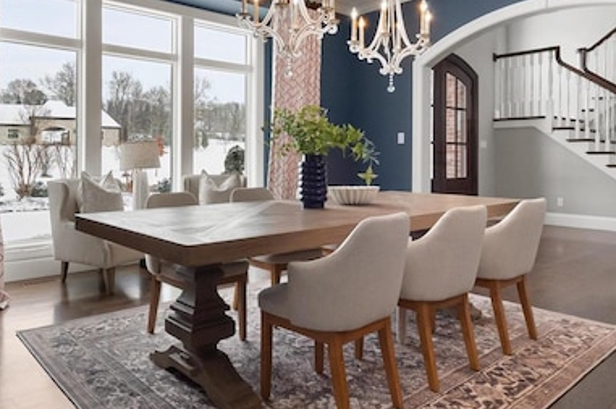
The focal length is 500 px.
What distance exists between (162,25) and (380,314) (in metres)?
4.14

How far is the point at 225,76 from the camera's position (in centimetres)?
555

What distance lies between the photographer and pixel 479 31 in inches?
209

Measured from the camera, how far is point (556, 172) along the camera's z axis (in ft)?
26.1

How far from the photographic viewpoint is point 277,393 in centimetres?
234

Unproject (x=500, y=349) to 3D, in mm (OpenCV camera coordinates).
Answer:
(1035, 779, 2961)

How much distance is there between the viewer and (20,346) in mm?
2749

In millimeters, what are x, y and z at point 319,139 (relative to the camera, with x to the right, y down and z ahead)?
(56, -383, 2884)

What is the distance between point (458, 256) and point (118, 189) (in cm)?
311

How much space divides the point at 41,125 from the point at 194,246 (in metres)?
3.33

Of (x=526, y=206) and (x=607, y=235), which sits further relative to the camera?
(x=607, y=235)

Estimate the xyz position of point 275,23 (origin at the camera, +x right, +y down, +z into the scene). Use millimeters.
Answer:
(-183, -1005, 2661)

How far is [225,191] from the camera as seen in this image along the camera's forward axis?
4189 mm

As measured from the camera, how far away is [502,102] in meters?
8.44

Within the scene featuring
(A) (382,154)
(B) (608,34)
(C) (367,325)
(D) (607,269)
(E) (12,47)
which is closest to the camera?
(C) (367,325)

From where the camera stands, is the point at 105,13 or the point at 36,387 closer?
the point at 36,387

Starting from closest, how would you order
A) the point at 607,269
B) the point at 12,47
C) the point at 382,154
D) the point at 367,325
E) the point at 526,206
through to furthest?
the point at 367,325 → the point at 526,206 → the point at 12,47 → the point at 607,269 → the point at 382,154

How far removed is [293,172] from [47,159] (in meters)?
2.62

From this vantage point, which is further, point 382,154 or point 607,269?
point 382,154

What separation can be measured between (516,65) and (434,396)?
281 inches

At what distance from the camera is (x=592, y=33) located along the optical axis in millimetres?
8187

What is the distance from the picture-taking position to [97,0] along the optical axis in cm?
439

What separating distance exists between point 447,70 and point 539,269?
12.1ft
